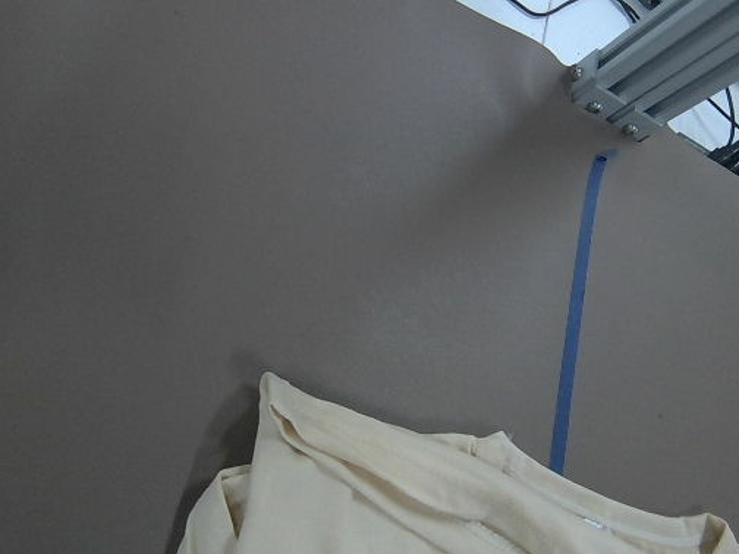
<question>How far off is the point at <82, 104> from whoever took this picture? I need it in cm.</question>
<answer>approximately 31.3 centimetres</answer>
<question>Distance of the point at <292, 355> from the lens? I need it in cm.</question>
<answer>approximately 32.5 centimetres</answer>
<question>What is the distance between the camera and the point at <486, 463>? I need it in cm.</question>
<answer>approximately 35.4 centimetres</answer>
<question>Distance from camera to the point at <440, 172>: does it exceed 20 centimetres? Yes or no?</question>
<answer>yes</answer>
<question>The point at <447, 257> is how far from the camera? I need it in cm.</question>
<answer>approximately 38.3 centimetres</answer>
<question>Please verify whether the lens is less than 90 centimetres from the point at <383, 249>. Yes or no?</question>
<answer>yes</answer>
<question>Tell me how far into the scene the point at <584, 515> sits, measured from the camera. I need it in cm.</question>
<answer>approximately 37.2 centimetres</answer>
<question>Straight-line distance, the point at <584, 515> to the point at <486, 463>? I need it in cm.</question>
<answer>approximately 6.7 centimetres</answer>
